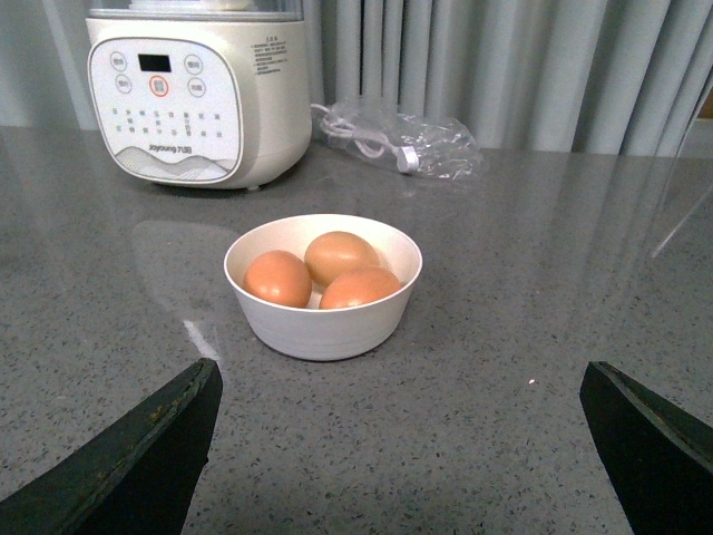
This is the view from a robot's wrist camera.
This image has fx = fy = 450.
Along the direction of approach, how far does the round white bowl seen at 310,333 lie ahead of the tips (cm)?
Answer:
11.0 cm or so.
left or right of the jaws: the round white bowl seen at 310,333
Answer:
left
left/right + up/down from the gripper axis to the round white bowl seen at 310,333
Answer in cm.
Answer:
It's 3.3 cm left and 7.4 cm down.
